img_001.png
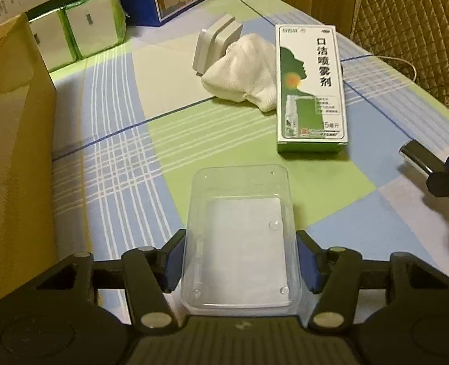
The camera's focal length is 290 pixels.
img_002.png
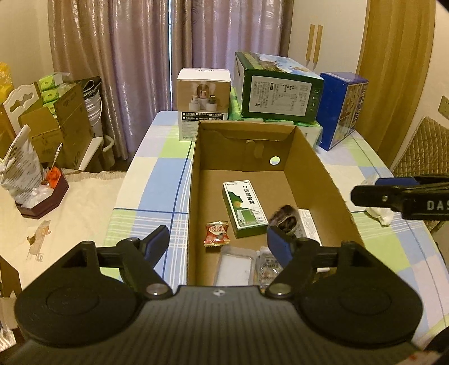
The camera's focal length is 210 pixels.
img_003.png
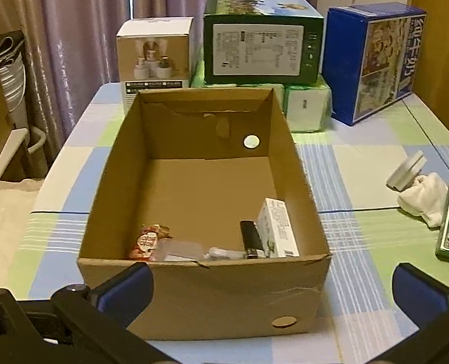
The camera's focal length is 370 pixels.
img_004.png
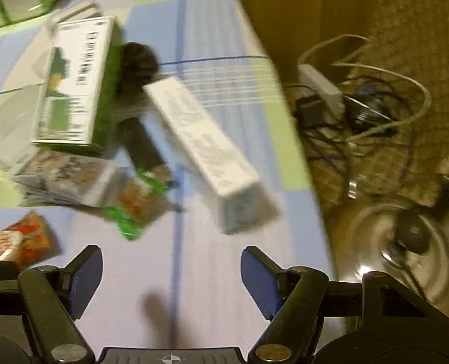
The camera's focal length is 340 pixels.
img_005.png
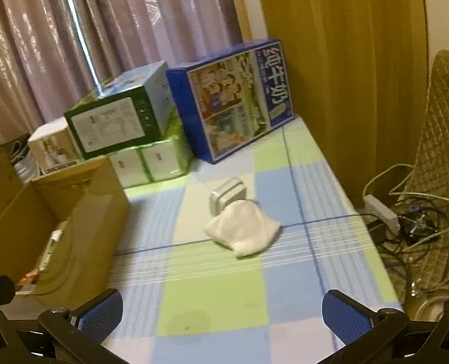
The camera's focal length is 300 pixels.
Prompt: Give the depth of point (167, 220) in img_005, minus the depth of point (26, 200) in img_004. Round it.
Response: 32 centimeters

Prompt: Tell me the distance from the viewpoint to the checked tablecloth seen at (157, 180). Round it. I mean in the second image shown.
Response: 46 centimeters

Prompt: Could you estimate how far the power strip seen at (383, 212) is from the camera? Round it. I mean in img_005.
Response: 77 centimeters

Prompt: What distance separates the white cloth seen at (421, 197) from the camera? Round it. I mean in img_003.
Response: 47 centimeters

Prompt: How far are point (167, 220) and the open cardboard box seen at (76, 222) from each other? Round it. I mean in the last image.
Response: 19 centimeters

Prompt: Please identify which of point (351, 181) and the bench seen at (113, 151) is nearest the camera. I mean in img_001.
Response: point (351, 181)

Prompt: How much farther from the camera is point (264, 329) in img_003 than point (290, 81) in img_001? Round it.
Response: 12 centimeters

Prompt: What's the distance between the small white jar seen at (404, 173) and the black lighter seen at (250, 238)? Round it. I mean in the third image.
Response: 26 centimeters

